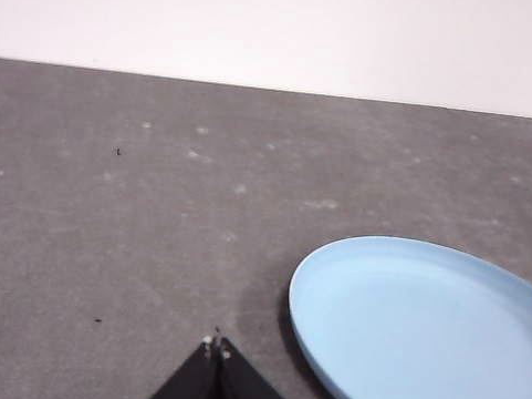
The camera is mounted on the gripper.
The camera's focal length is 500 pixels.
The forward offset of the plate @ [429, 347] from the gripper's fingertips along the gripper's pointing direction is 0.16 m.
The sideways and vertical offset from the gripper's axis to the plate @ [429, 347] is 0.14 m to the right and 0.10 m down.
